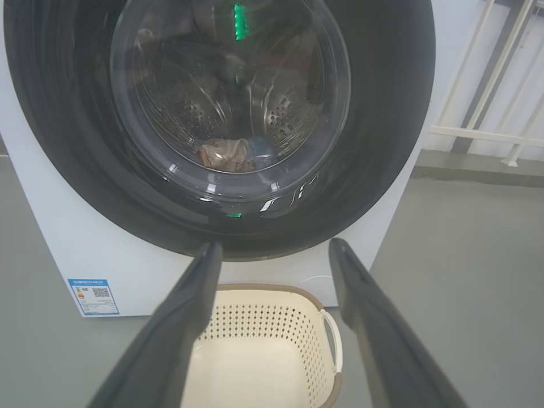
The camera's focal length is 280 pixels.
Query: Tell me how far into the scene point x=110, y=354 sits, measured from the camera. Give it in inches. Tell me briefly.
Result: The camera is separated from point x=110, y=354 by 20.5 inches.
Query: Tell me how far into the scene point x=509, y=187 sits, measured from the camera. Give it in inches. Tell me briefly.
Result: The camera is separated from point x=509, y=187 by 57.6 inches.
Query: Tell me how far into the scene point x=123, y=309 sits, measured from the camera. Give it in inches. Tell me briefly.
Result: The camera is separated from point x=123, y=309 by 22.0 inches.
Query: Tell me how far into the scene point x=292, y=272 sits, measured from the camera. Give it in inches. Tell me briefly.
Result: The camera is separated from point x=292, y=272 by 22.1 inches.
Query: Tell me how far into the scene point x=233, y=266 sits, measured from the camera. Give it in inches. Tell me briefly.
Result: The camera is separated from point x=233, y=266 by 20.8 inches.
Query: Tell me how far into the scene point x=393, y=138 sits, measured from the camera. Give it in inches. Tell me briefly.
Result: The camera is separated from point x=393, y=138 by 14.5 inches.
